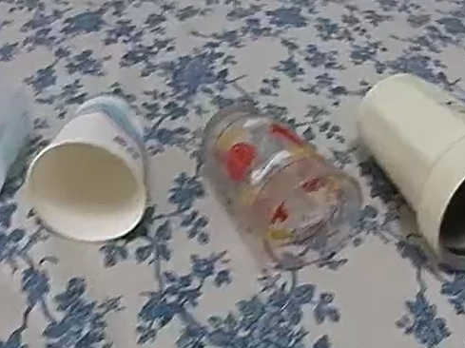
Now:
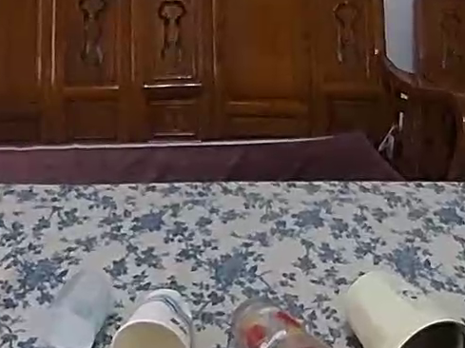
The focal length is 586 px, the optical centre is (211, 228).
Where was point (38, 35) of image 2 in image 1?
out of view
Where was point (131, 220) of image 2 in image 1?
[63, 21]
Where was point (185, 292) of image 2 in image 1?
[135, 103]
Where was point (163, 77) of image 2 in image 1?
out of view
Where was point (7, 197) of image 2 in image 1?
out of view
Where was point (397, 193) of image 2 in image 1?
out of view
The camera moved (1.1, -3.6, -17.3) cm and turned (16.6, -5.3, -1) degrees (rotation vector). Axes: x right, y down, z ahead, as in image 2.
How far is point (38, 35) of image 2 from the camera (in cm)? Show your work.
Same point in image 1: out of view, so can't triangulate
Estimated depth ≈ 153.2 cm
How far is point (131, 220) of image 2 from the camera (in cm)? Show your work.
Same point in image 1: (63, 21)
Lens distortion: too large to triangulate
Estimated depth ≈ 84.8 cm
